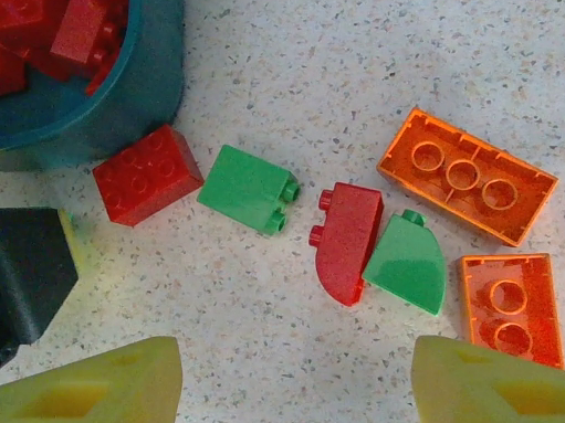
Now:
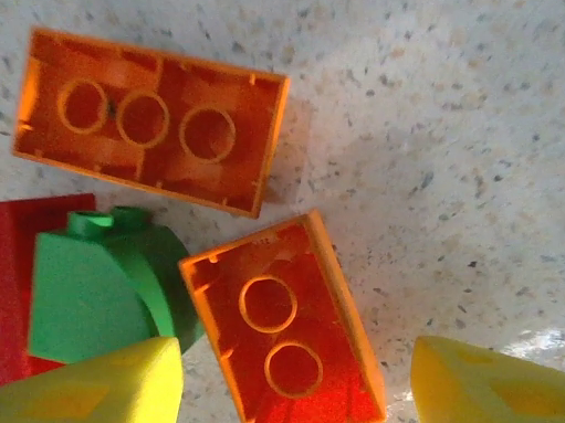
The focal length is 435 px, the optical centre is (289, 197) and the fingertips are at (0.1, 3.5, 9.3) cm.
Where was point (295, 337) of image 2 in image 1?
[518, 321]
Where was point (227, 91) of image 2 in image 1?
[515, 175]
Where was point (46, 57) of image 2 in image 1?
[415, 125]
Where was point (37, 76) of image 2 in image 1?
[405, 133]
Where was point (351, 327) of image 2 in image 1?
[559, 324]
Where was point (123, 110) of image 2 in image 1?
[451, 166]
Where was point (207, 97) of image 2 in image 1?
[502, 175]
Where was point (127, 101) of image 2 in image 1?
[456, 162]
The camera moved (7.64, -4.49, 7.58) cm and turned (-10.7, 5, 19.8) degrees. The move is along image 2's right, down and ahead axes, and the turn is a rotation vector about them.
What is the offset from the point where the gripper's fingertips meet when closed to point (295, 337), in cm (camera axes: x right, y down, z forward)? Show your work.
Same point in image 1: (518, 321)
Lens distortion: small
Corrected for the turn = (518, 321) rotated by (10.7, -5, -19.8) degrees = (481, 162)
Parallax in x = 481 − 295 = 186 px
Pixels from centre = 481 − 289 = 192 px
Depth = (focal length × move right − pixels from centre × move ahead) ÷ parallax = (435 × 7.64 − 192 × 7.58) ÷ 186 = (3323.4 − 1455.36) ÷ 186 = 1868.04 ÷ 186 = 10.0 cm
Right of the camera = (x − centre x) × depth ÷ focal length = (295 − 289) × 10.0 ÷ 435 = 0.1 cm
Down from the camera = (y − centre y) × depth ÷ focal length = (337 − 197) × 10.0 ÷ 435 = 3.2 cm
Offset = (right, down, depth) − fingertips = (0.1, 3.2, 10.0) − (0.1, 3.5, 9.3) = (0.0, -0.3, 0.7) cm
Between the fingers? maybe
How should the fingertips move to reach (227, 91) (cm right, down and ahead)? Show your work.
Same point in image 1: (515, 175)
Lens distortion: small
Corrected for the turn = (515, 175) rotated by (10.7, -5, -19.8) degrees = (443, 26)
Parallax in x = 443 − 227 = 216 px
Pixels from centre = 443 − 289 = 154 px
Depth = (focal length × move right − pixels from centre × move ahead) ÷ parallax = (435 × 7.64 − 154 × 7.58) ÷ 216 = (3323.4 − 1167.32) ÷ 216 = 2156.08 ÷ 216 = 10.0 cm
Right of the camera = (x − centre x) × depth ÷ focal length = (227 − 289) × 10.0 ÷ 435 = -1.4 cm
Down from the camera = (y − centre y) × depth ÷ focal length = (91 − 197) × 10.0 ÷ 435 = -2.4 cm
Offset = (right, down, depth) − fingertips = (-1.4, -2.4, 10.0) − (0.1, 3.5, 9.3) = (-1.5, -5.9, 0.7) cm
Between the fingers? no
